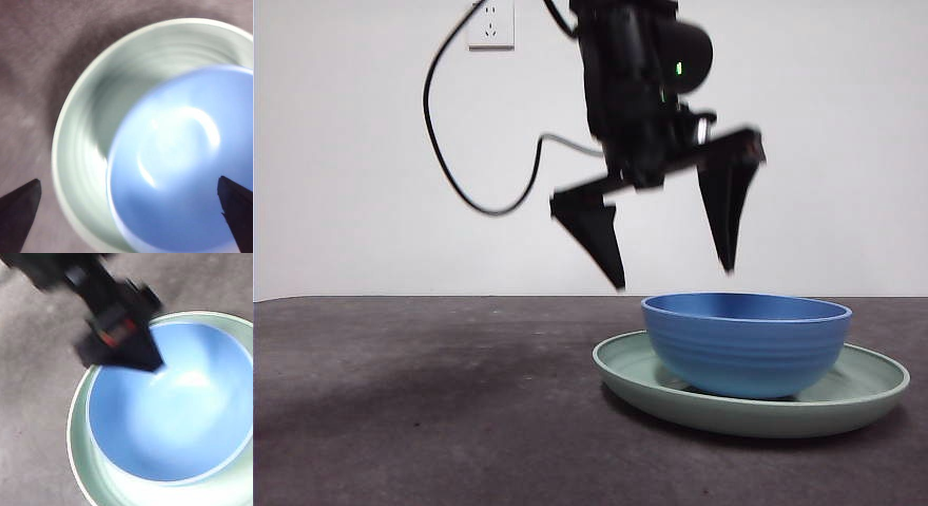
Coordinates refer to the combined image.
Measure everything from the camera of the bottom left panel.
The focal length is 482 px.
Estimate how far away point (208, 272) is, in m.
0.487
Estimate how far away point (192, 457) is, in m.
0.391
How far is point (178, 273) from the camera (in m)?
0.503
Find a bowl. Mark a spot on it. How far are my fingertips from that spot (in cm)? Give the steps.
Where the fingertips would meet: pixel (85, 459), depth ≈ 12.3 cm
Bowl: pixel (174, 404), depth ≈ 42.4 cm
Forward = object depth − fingertip depth = 42.4 − 12.3 = 30.1 cm
Right of the fingertips ≈ 8.0 cm
Down from the fingertips ≈ 2.4 cm
Straight-line distance = √(forward² + right² + down²) = √(30.1² + 8.0² + 2.4²) = 31.2 cm
